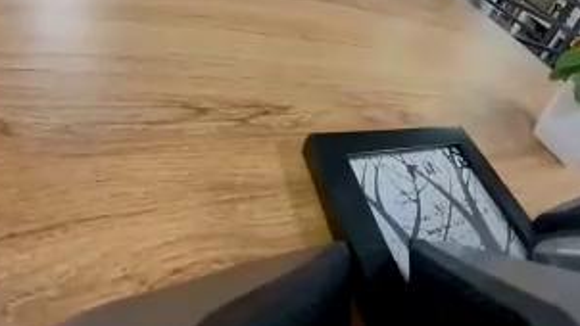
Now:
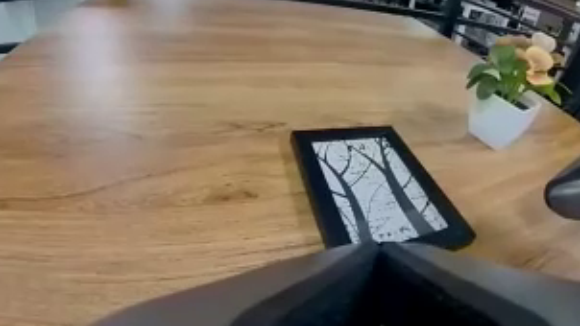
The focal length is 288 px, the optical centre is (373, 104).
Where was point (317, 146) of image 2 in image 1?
[357, 168]
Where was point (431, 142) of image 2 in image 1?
[500, 152]
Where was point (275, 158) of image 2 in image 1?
[275, 190]
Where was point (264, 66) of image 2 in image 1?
out of view
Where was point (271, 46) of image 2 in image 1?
out of view
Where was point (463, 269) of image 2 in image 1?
on the gripper
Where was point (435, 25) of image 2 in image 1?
out of view
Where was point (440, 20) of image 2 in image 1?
out of view
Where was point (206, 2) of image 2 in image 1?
out of view
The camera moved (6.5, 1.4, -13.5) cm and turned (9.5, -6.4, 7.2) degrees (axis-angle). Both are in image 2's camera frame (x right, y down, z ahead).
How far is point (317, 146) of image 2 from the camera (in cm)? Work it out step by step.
In image 1: (357, 168)
Lens distortion: small
Without the rotation = (357, 168) rotated by (-9.5, 6.4, -7.2) degrees = (401, 220)
Parallax in x = 401 − 317 = 84 px
Pixels from centre = 401 − 373 = 28 px
Depth = (focal length × move right − pixels from centre × move ahead) / parallax = (288 × 6.5 − 28 × (-13.5)) / 84 = (1872 − (-378)) / 84 = 2250 / 84 = 26.8 cm
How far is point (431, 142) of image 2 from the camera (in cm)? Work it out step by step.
In image 1: (500, 152)
Lens distortion: too large to triangulate
Estimated depth ≈ 33.6 cm
